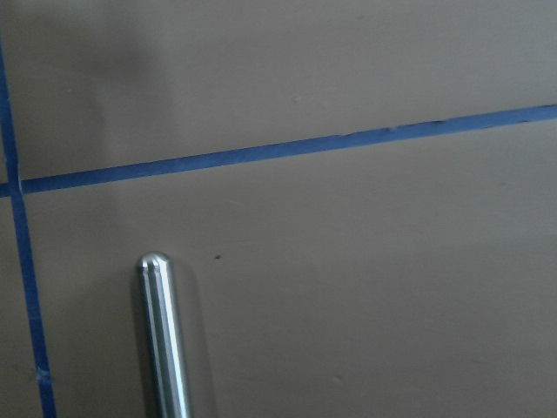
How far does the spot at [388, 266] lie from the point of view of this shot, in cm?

27.5 cm or so.

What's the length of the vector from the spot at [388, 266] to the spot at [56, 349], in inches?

I'd say 9.5 in.

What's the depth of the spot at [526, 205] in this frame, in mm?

About 270 mm from the camera.

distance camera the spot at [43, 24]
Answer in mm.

Maybe 286 mm.

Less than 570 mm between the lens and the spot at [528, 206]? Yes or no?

Yes

